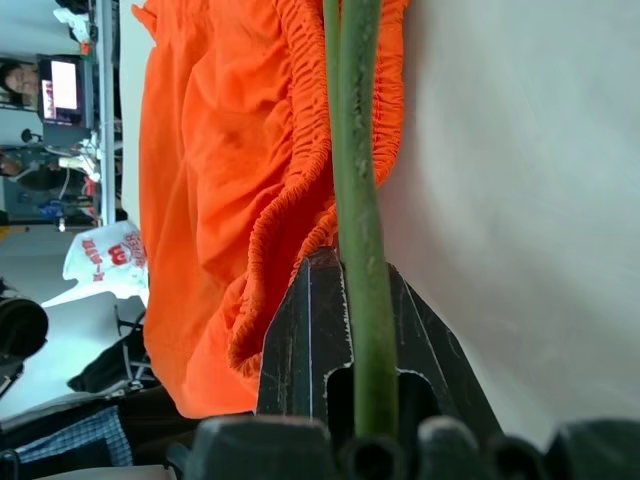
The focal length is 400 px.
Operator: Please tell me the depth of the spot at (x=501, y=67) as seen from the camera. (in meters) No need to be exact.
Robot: Its depth is about 0.09 meters.
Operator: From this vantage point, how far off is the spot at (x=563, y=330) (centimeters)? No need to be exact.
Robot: The spot at (x=563, y=330) sits about 9 centimeters away.
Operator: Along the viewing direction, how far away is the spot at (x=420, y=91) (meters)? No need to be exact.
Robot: The spot at (x=420, y=91) sits about 0.11 meters away.
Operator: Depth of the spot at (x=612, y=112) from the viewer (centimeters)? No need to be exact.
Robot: Somewhere near 8 centimeters.
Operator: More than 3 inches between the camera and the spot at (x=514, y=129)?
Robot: Yes.
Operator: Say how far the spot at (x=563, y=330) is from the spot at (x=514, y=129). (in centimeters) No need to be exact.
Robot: I'd say 5 centimeters.
